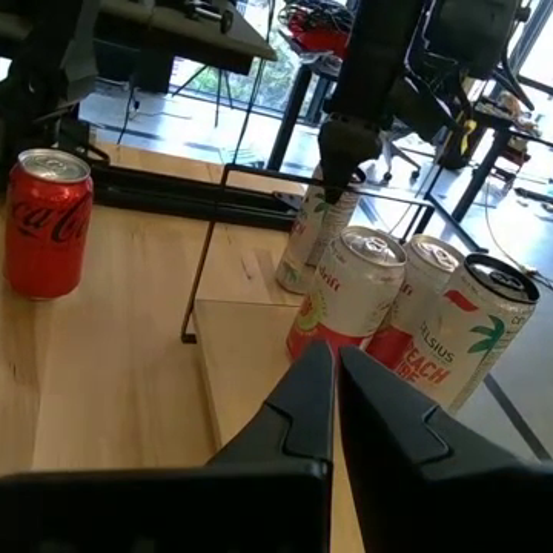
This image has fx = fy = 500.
Whats the length of the red can @ (51,186)
(A) 13.1 cm (B) 27.0 cm
A
Where along the depth axis is the red can @ (51,186), counting from the camera?
(A) 38.9 cm (B) 61.1 cm
A
the depth at the silver can @ (470,327)?
(A) 15.5 cm (B) 32.2 cm
B
dist the silver can @ (470,327) to the red can @ (51,186)?
(A) 23.5 cm (B) 46.4 cm (C) 65.2 cm (D) 33.0 cm
D
